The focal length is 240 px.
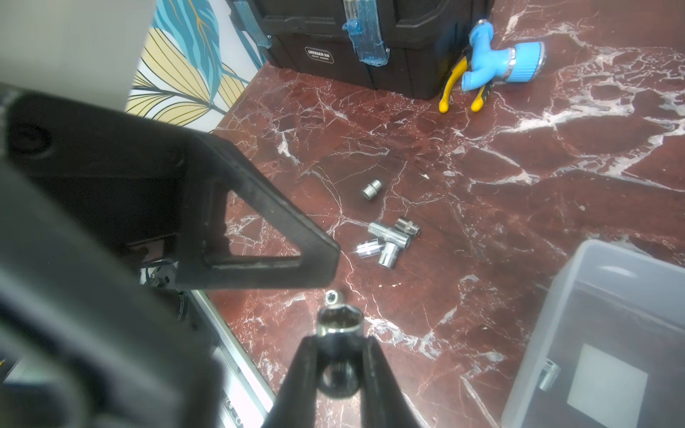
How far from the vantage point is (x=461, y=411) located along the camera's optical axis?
0.213 m

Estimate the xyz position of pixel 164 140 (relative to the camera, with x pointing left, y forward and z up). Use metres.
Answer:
(0.069, 0.092, 0.027)

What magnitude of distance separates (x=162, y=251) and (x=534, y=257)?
293 millimetres

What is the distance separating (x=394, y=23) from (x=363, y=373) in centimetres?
29.7

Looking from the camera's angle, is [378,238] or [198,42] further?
[198,42]

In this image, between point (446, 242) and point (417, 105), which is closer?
point (446, 242)

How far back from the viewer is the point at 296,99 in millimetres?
463

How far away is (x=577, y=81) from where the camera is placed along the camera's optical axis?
0.277 m

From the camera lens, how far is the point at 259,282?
9.9 centimetres

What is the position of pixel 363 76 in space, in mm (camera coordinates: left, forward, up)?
(-33, 375, 200)

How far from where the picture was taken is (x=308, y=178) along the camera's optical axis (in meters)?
0.376

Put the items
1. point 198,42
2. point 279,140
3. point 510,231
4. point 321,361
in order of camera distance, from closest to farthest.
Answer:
1. point 321,361
2. point 510,231
3. point 279,140
4. point 198,42

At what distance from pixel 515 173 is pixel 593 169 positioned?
0.062 m

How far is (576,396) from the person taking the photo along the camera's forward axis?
0.624 feet

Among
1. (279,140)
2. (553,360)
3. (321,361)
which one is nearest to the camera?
(321,361)

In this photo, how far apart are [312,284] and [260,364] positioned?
26.4cm

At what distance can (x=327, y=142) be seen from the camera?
1.277 feet

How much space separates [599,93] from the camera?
265 millimetres

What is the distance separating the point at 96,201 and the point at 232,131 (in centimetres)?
48.2

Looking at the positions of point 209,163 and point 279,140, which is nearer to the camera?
point 209,163

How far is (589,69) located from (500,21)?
0.448 feet

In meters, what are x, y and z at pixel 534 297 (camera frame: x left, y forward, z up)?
(-0.172, 0.222, -0.070)

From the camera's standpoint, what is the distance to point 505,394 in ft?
0.677
